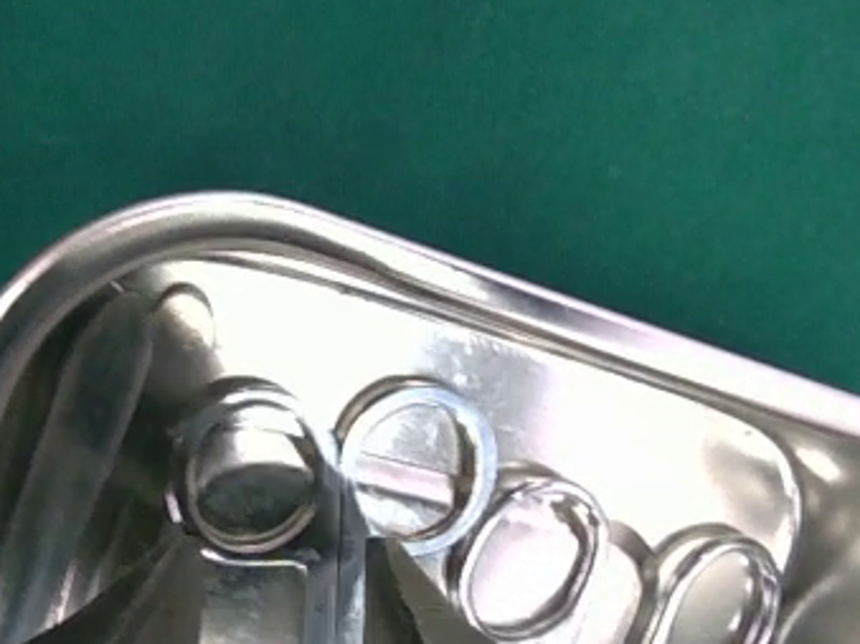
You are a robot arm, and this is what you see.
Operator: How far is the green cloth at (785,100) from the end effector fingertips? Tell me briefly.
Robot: 0.106 meters in a straight line.
